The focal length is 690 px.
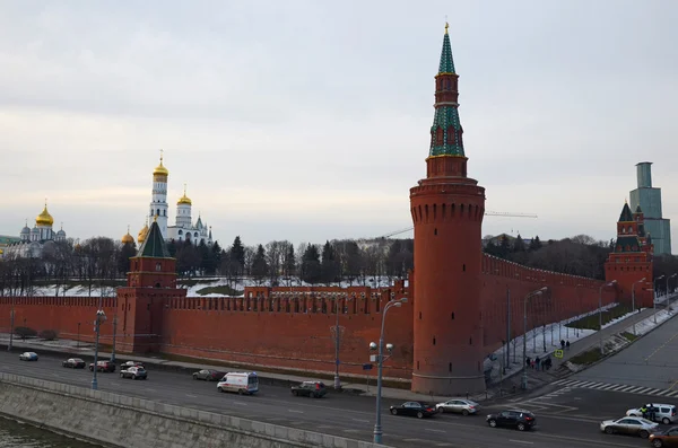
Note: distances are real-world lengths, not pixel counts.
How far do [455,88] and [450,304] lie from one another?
15418 millimetres

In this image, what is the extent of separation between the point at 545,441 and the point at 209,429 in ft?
49.7

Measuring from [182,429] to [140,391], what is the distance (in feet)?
41.5

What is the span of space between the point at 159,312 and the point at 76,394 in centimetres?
3166

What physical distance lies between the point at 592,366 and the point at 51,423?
42763 mm

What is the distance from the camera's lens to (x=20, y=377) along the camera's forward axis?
48.4 m

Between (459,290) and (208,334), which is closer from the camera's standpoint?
(459,290)

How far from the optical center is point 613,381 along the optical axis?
52281 mm

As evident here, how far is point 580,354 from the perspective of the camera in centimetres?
6231

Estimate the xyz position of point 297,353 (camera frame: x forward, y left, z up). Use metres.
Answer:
(57.75, 3.45, -10.87)

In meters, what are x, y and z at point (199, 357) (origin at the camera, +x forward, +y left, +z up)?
(67.31, 13.60, -13.00)

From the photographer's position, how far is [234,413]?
35969 mm

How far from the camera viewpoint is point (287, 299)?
6009cm

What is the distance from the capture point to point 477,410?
38.9 m

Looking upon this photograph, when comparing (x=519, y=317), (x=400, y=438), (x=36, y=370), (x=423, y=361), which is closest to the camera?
(x=400, y=438)

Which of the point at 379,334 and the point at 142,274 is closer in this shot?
the point at 379,334

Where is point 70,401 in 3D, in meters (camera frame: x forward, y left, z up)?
(42.88, 16.66, -11.01)

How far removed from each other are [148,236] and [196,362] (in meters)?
18.2

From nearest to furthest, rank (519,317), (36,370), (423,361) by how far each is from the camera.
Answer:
1. (423,361)
2. (36,370)
3. (519,317)

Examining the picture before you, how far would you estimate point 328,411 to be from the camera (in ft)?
125

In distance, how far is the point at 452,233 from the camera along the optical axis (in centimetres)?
4706

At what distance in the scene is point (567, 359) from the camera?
60094 mm

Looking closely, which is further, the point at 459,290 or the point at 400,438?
the point at 459,290
